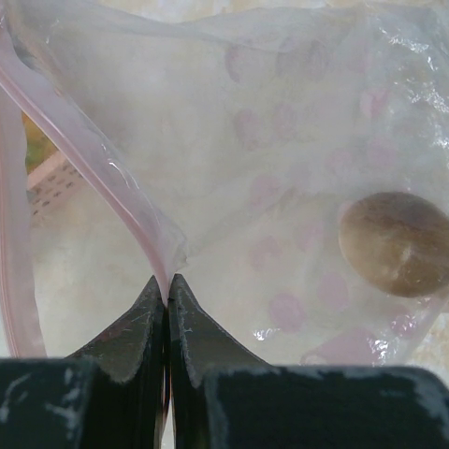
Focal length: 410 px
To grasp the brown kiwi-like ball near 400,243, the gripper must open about 8.8 cm.
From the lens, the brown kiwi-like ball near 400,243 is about 31.2 cm away.
